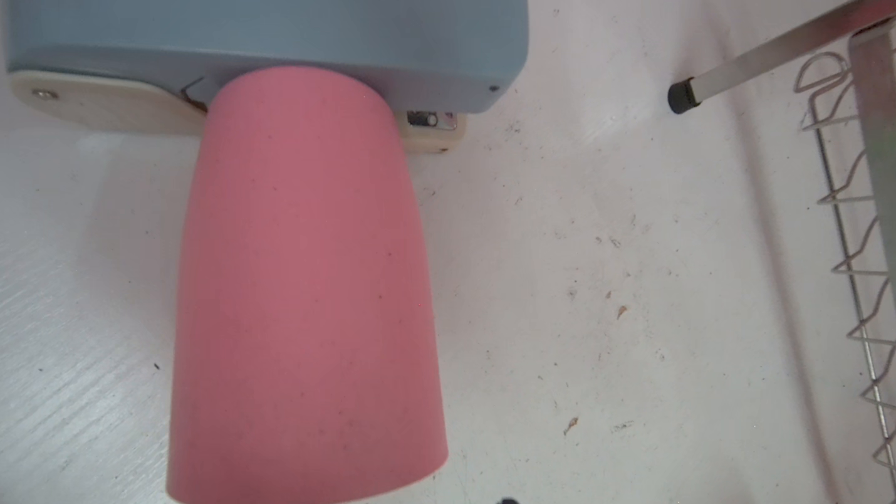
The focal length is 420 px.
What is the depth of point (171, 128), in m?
0.15
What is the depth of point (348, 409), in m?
0.09
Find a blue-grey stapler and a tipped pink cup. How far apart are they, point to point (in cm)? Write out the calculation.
Blue-grey stapler: at (255, 15), depth ≈ 11.1 cm
Tipped pink cup: at (307, 282), depth ≈ 9.5 cm
Offset in the image plane ≈ 6.8 cm
Depth offset = 11.1 − 9.5 = 1.6 cm
Straight-line distance = √(offset in the image plane² + depth offset²) = √(6.8² + 1.6²) = 7.0 cm
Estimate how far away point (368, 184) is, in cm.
10.8
